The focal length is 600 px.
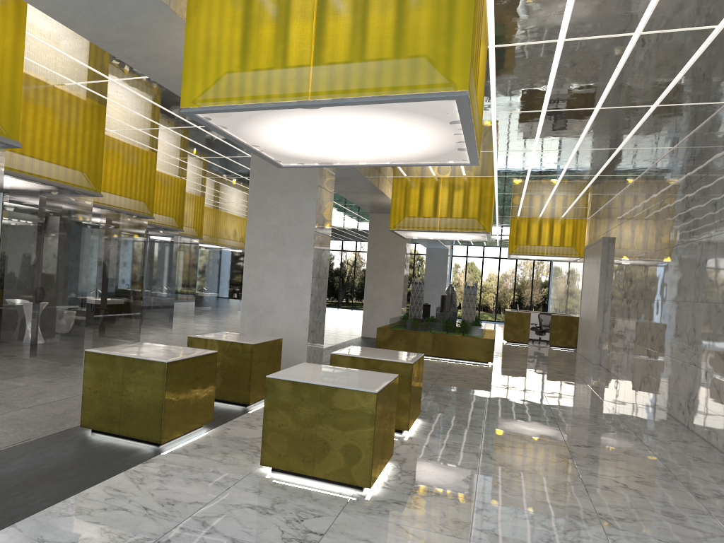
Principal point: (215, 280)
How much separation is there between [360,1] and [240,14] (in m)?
1.31

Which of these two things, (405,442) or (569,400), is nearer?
(405,442)

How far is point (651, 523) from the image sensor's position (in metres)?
6.35

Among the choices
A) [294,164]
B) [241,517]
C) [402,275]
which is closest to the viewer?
[241,517]

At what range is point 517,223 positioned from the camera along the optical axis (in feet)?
92.5

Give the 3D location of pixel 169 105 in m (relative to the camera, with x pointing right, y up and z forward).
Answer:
(-0.99, 3.83, 13.21)

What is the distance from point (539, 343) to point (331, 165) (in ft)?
78.0

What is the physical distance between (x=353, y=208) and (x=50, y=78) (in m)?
20.2

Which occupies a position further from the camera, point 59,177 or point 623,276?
point 623,276

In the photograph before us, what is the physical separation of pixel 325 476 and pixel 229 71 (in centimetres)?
462

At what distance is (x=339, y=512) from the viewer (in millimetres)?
6048

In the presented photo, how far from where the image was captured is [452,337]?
1950cm

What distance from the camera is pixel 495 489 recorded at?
709 centimetres

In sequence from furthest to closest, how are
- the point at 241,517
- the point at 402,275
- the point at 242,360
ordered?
1. the point at 402,275
2. the point at 242,360
3. the point at 241,517

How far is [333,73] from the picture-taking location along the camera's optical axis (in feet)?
20.3

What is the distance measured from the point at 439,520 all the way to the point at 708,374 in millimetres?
7895

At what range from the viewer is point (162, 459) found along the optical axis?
7.33 m

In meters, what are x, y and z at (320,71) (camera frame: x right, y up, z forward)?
(1.09, 2.16, 6.23)

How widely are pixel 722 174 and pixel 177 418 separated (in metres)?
10.4

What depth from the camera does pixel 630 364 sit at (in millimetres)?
16684

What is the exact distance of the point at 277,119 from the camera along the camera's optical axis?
7.02 m

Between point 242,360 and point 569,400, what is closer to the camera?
point 242,360

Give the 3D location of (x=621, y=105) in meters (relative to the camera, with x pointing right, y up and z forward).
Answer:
(7.47, 3.22, 11.09)
